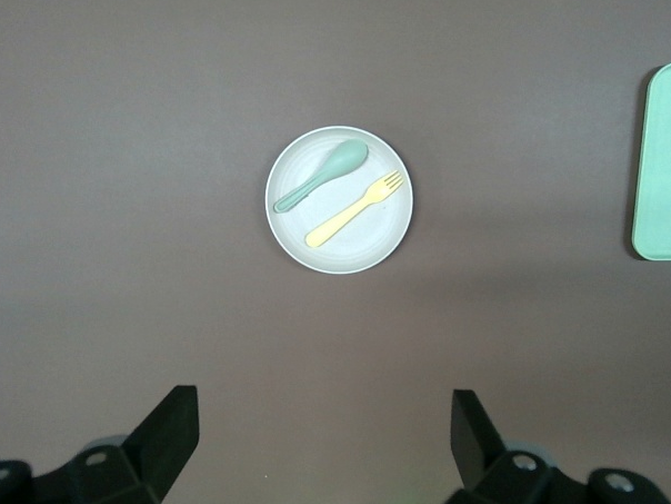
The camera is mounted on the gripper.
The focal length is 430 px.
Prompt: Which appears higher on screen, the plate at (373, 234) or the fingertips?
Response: the plate at (373, 234)

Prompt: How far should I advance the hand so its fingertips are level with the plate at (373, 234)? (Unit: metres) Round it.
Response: 0.45

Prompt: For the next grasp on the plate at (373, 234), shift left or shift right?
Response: right

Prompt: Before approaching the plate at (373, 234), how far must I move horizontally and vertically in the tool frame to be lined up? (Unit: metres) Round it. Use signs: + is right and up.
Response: [0.04, 0.05]

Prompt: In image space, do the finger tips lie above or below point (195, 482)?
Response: above

